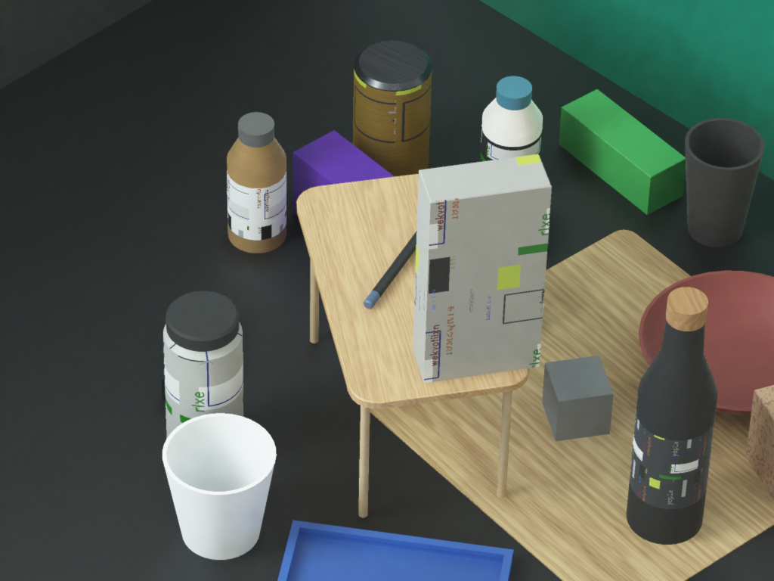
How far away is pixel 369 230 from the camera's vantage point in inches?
106.52

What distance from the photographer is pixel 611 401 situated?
2.726m

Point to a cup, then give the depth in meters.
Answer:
(720,178), 2.856 meters

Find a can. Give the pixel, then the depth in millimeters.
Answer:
(393, 106), 2891 millimeters

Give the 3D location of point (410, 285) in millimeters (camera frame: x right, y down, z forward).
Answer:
(18, -4, 2660)

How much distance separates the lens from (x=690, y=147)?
9.476ft

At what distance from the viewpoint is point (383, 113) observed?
9.506 feet

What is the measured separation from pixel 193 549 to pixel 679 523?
37.6cm

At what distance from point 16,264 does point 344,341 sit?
15.61 inches

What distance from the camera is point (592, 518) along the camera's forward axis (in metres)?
2.683

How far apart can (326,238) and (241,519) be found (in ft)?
0.789

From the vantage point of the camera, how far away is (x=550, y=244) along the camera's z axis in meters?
2.918

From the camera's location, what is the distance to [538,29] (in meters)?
3.425

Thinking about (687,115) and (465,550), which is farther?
(687,115)

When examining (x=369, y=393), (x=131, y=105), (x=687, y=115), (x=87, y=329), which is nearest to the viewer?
(x=369, y=393)

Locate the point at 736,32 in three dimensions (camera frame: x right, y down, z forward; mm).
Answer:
(327, -241, 3210)

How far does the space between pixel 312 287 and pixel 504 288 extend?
289mm

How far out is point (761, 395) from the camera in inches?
105.47

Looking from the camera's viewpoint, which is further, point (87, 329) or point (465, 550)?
point (87, 329)
